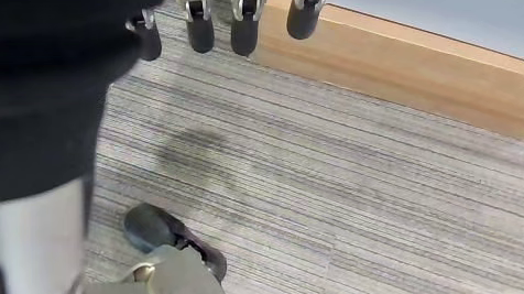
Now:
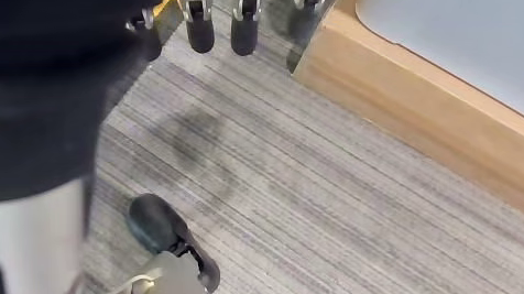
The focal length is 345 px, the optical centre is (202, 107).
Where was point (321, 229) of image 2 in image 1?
[309, 193]
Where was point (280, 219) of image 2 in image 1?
[269, 194]
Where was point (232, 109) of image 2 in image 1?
[201, 104]
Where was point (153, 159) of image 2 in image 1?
[137, 170]
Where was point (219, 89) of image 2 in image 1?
[183, 89]
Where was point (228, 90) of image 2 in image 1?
[192, 88]
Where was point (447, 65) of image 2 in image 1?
[377, 13]
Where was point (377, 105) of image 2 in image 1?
[330, 66]
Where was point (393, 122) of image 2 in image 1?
[349, 78]
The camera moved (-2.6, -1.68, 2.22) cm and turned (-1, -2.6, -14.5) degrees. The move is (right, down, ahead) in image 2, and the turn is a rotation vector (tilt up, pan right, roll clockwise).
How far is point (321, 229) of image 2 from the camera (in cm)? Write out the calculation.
Same point in image 1: (309, 193)
Lens distortion: small
Without the rotation = (309, 193) rotated by (1, 2.6, 14.5) degrees = (301, 214)
Shift in x = 301 - 321 = -20 px
Pixels from centre = 301 - 202 = 99 px
Depth = (focal length · move right - pixels from centre · move ahead) / shift = (345 · (-2.6) - 99 · 2.22) / (-20) = (-897 - 219.78) / (-20) = -1116.78 / (-20) = 55.8 cm
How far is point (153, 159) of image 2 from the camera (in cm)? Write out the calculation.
Same point in image 1: (137, 170)
Lens distortion: small
Without the rotation = (137, 170) rotated by (1, 2.6, 14.5) degrees = (140, 147)
Shift in x = 140 - 153 = -13 px
Pixels from centre = 140 - 202 = -62 px
Depth = (focal length · move right - pixels from centre · move ahead) / shift = (345 · (-2.6) - (-62) · 2.22) / (-13) = (-897 - (-137.64)) / (-13) = -759.36 / (-13) = 58.4 cm
